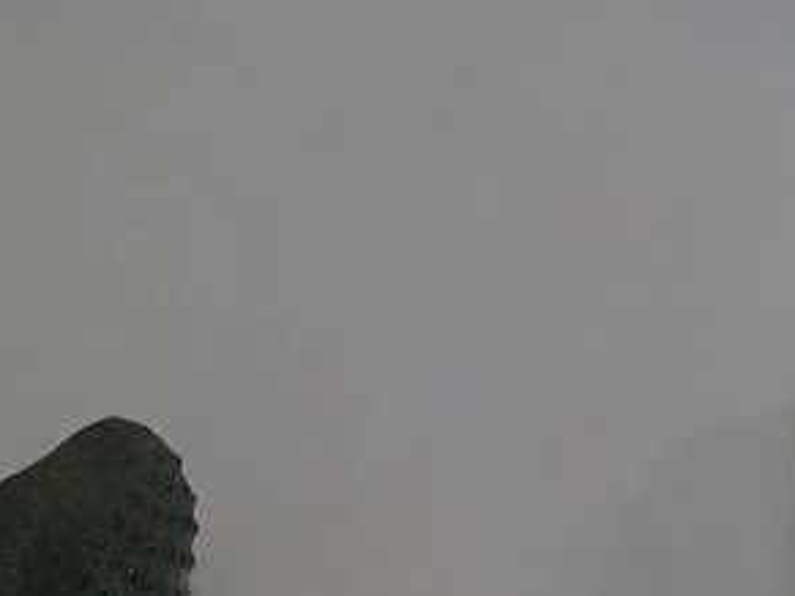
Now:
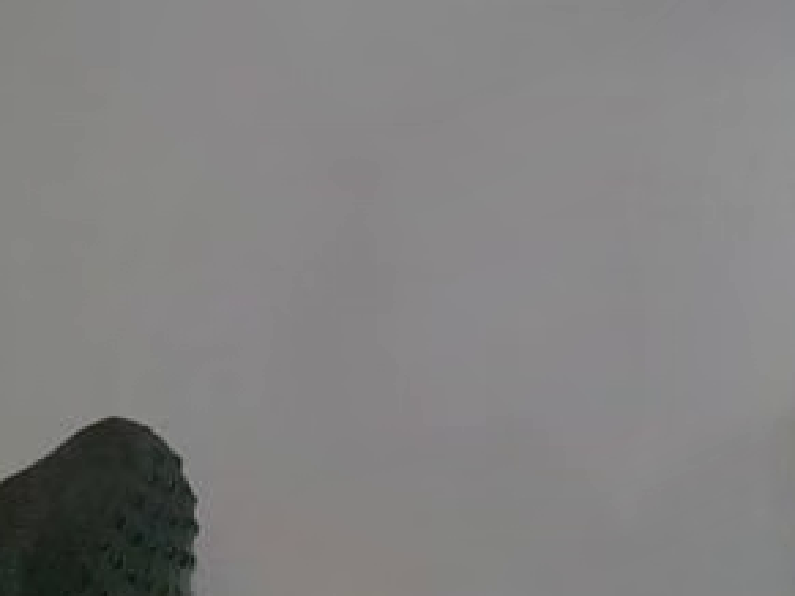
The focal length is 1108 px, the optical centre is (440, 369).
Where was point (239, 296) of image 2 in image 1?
[428, 246]
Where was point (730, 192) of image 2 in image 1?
out of view
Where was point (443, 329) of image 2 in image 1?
[640, 290]
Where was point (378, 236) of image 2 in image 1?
[569, 196]
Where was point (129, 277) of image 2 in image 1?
[315, 222]
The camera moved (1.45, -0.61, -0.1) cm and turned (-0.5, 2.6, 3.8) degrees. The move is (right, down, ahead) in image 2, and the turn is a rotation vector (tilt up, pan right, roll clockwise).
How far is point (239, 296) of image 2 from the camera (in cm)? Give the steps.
Same point in image 1: (428, 246)
Lens distortion: small
With the camera's turn undone = (428, 246) rotated by (0.5, -2.6, -3.8) degrees = (369, 239)
Parallax in x = 369 − 239 = 130 px
Pixels from centre = 369 − 440 = -71 px
Depth = (focal length × move right − pixels from centre × move ahead) ÷ parallax = (1108 × 1.45 − (-71) × (-0.1)) ÷ 130 = (1606.6 − 7.1) ÷ 130 = 1599.5 ÷ 130 = 12.3 cm
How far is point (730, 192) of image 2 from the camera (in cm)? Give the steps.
Same point in image 1: out of view, so can't triangulate
Estimated depth ≈ 12.3 cm
